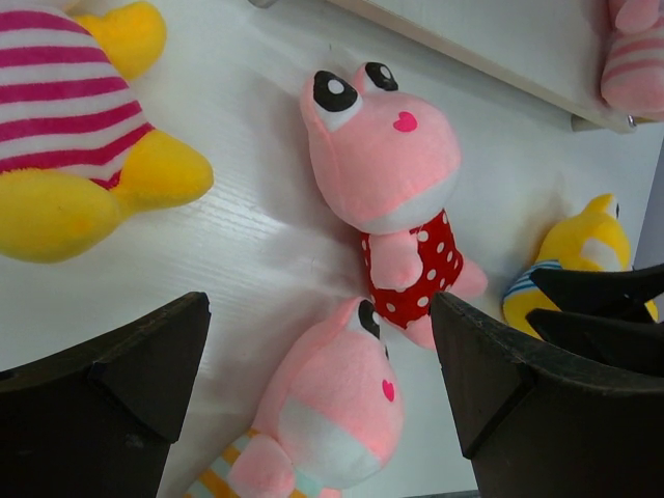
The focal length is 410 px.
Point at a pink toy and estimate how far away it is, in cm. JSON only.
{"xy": [386, 155], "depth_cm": 22.8}
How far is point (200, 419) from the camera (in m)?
0.261
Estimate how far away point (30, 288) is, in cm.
20.0
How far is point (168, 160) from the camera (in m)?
0.176
